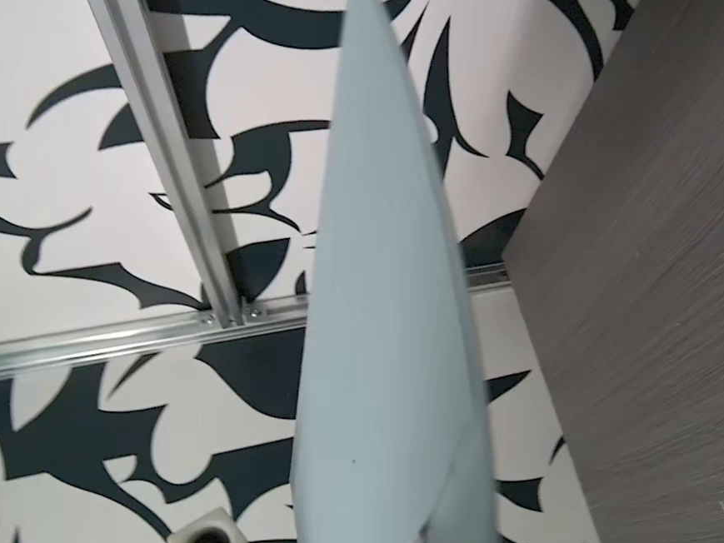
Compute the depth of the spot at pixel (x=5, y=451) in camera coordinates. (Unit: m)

0.744 m

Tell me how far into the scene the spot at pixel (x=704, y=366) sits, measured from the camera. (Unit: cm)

42.3 cm

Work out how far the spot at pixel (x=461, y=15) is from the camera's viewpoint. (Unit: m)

0.473 m

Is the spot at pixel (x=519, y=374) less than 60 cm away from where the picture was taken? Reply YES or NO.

NO

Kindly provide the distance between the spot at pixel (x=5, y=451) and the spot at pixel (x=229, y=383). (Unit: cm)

26.9 cm

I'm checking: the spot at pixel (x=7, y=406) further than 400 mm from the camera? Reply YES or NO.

YES

